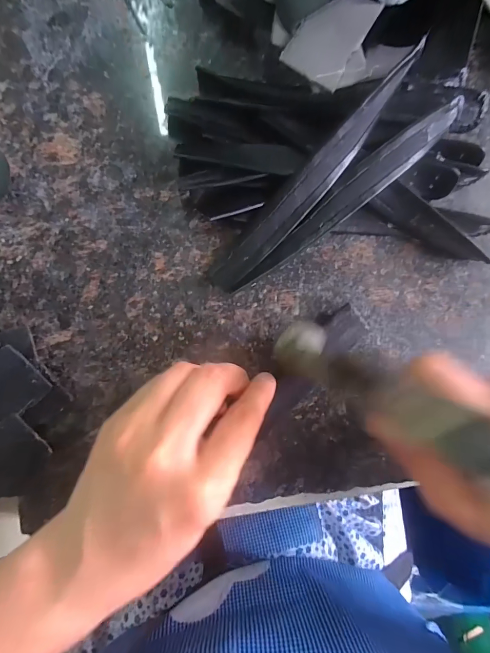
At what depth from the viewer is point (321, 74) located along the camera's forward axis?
0.188 m

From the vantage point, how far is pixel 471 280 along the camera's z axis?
0.810ft

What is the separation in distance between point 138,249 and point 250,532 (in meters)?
0.274

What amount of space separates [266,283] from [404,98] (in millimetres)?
140

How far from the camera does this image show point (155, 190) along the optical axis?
21.8 cm

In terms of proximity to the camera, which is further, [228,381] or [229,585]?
[229,585]

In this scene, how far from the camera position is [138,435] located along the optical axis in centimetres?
16.3

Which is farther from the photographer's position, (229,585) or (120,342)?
(229,585)

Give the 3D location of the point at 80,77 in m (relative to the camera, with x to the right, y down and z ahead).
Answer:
(-0.101, -0.153, 0.209)

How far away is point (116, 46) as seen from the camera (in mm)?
211

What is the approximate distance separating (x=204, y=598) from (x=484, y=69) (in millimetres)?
445

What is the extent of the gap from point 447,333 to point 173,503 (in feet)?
0.695

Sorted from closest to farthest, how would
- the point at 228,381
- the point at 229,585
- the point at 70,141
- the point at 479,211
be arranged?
the point at 228,381, the point at 70,141, the point at 479,211, the point at 229,585

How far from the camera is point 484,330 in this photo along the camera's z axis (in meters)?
0.250

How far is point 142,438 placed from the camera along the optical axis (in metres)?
0.162

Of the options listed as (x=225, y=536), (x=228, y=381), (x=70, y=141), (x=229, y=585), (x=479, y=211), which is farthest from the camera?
(x=225, y=536)

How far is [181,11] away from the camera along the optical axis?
0.706ft

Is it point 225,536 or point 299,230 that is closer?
point 299,230

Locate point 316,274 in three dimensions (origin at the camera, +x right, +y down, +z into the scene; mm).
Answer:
(48, -36, 233)

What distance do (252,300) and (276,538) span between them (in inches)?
9.30

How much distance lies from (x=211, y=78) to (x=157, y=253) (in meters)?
0.118

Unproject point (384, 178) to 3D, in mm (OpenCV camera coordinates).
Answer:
(85, -91, 211)

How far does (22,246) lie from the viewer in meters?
0.209
